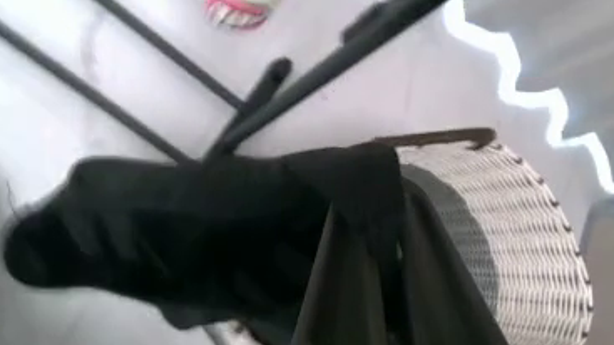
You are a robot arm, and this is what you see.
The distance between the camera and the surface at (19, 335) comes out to 77.3 cm.
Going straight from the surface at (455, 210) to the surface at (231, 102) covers 43.3 cm.
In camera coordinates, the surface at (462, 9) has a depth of 120.0 cm.
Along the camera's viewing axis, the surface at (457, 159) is 66.8 cm out.
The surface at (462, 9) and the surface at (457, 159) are 65.4 cm apart.
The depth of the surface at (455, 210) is 78.6 cm.
